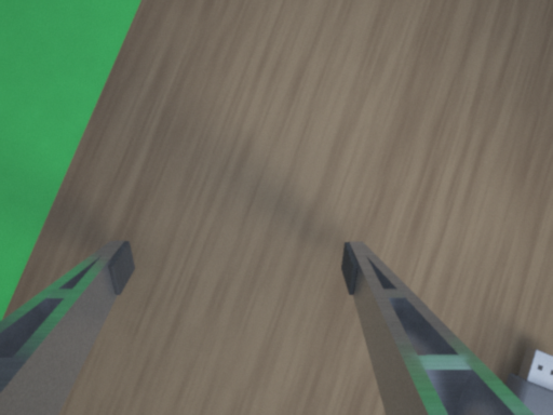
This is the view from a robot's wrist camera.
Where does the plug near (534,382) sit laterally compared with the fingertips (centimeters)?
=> Best guess: 10.7 centimeters right.
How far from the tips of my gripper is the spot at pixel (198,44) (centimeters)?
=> Close to 8.3 centimeters.
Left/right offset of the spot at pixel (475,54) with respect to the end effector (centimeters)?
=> 9.7 centimeters right, more or less.
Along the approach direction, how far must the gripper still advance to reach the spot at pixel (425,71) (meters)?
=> Approx. 0.049 meters.
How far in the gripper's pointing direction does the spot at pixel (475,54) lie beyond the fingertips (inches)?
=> 2.1 inches forward.
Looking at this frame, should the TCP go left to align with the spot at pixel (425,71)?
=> No
